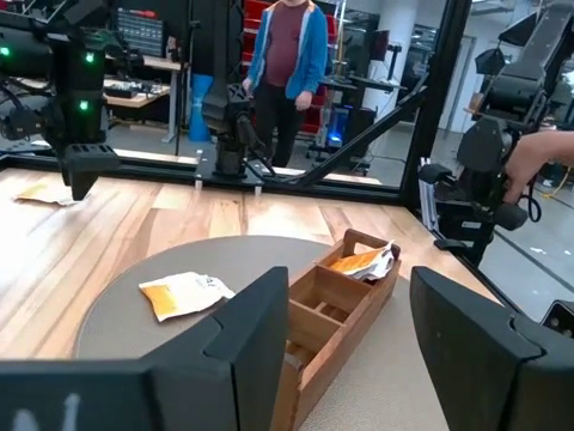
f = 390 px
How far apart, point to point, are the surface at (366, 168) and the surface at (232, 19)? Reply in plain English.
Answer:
roughly 2.686 metres
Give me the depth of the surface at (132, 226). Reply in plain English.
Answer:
Approximately 0.544 metres.
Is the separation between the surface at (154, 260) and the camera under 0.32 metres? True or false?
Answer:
false
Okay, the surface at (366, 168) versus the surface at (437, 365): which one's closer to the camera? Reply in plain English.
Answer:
The surface at (437, 365) is nearer the lens.
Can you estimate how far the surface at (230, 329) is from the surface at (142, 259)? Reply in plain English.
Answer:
0.429 metres
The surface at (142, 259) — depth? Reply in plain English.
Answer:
The depth is 0.468 metres.
